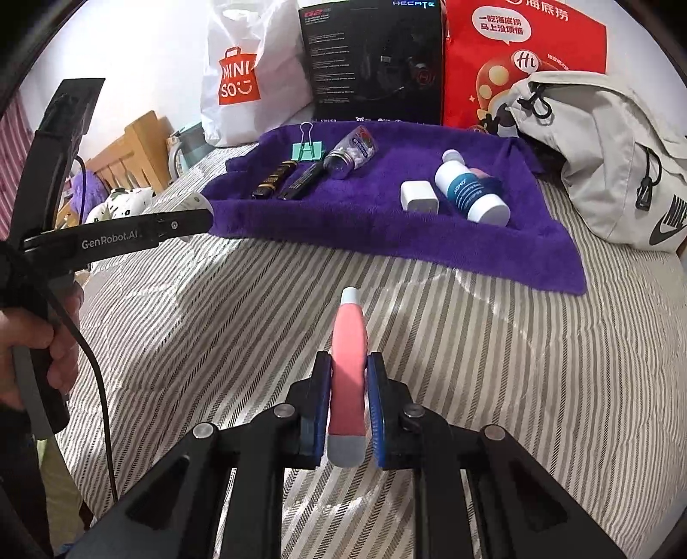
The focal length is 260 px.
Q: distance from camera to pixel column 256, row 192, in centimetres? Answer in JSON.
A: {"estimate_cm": 26.1}
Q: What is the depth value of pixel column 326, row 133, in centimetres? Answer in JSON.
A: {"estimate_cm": 32.1}
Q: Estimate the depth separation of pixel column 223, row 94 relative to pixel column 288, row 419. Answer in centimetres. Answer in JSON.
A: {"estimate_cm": 23.7}
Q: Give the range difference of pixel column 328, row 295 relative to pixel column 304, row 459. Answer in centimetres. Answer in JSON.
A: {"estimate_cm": 12.3}
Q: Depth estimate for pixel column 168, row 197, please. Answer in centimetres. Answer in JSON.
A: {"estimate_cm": 34.3}
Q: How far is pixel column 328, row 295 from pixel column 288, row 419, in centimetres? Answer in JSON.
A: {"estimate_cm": 12.0}
